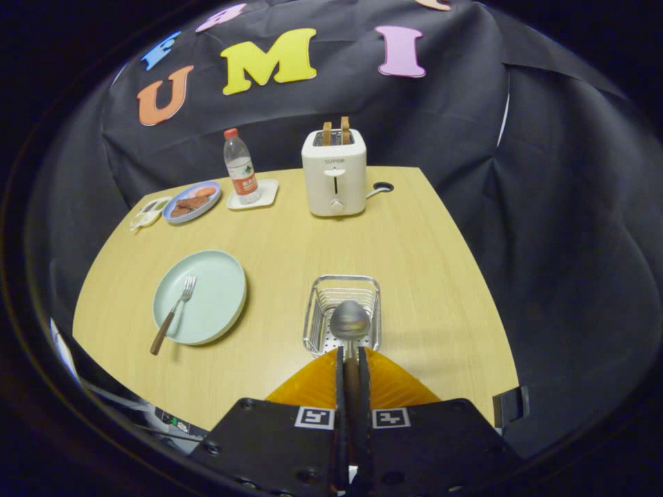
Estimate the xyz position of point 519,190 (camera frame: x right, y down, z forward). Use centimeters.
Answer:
(66.5, -25.1, 55.6)

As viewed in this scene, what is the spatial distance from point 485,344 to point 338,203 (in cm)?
39.4

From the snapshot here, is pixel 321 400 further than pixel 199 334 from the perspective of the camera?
No

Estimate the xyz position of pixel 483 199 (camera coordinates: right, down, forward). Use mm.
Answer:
(663, -258, 792)

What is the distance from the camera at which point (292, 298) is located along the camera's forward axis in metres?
0.337

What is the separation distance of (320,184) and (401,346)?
350mm

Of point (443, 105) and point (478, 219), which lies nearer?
point (443, 105)

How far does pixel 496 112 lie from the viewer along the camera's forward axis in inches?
20.19

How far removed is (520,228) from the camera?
1.928ft

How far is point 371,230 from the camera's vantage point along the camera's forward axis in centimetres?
44.9

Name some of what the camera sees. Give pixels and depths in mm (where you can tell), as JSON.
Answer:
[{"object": "water bottle", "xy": [240, 166]}, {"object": "pale green plate", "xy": [219, 290], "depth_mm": 349}, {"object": "fork", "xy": [173, 311], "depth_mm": 289}, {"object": "wire cutlery holder", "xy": [322, 342]}, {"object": "toaster", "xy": [334, 172], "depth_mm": 386}]

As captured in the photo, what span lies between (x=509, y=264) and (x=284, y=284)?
830mm

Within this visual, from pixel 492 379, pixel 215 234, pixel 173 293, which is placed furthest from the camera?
pixel 215 234

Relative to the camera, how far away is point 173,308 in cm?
29.2

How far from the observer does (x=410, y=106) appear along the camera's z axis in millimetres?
605

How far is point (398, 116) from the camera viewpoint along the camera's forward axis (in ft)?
2.105

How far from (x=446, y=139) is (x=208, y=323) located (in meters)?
0.964

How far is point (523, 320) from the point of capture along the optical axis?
22.17 inches
